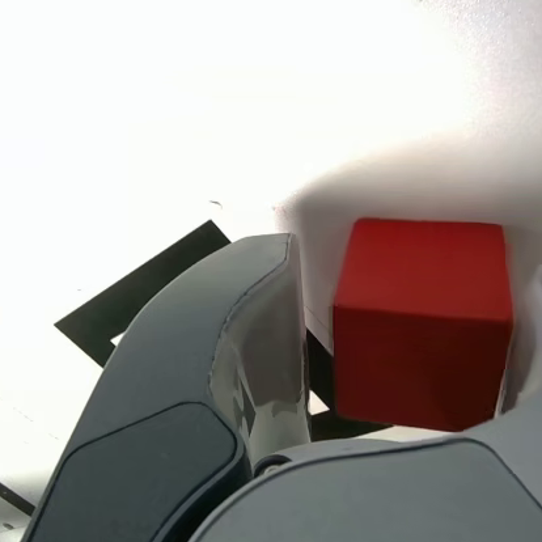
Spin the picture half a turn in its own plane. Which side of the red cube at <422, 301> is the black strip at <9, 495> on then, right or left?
Right

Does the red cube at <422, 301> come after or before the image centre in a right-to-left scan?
Before

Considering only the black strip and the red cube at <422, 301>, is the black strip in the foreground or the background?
The background

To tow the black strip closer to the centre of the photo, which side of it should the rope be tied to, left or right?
Right

